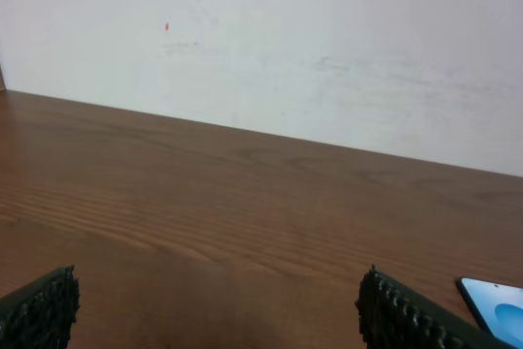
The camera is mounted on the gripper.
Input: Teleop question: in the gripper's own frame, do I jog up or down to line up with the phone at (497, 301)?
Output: down
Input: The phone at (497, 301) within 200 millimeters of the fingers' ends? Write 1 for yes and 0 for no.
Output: 0
